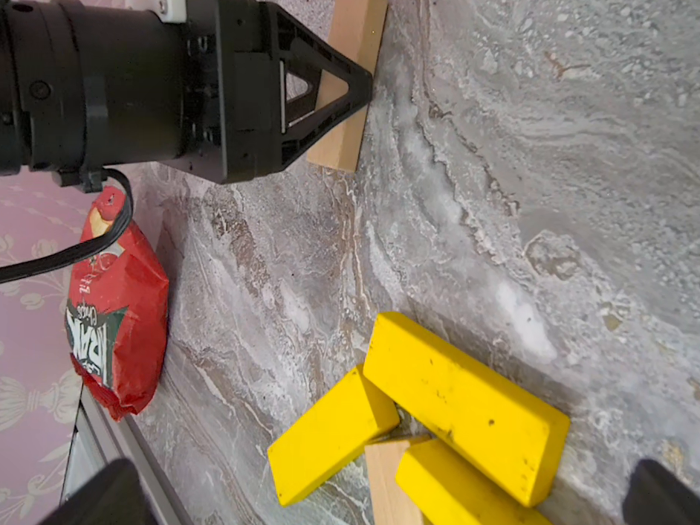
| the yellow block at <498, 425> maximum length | 9.0 centimeters |
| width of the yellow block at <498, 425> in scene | 3.3 centimeters |
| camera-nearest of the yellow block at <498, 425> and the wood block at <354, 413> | the yellow block |
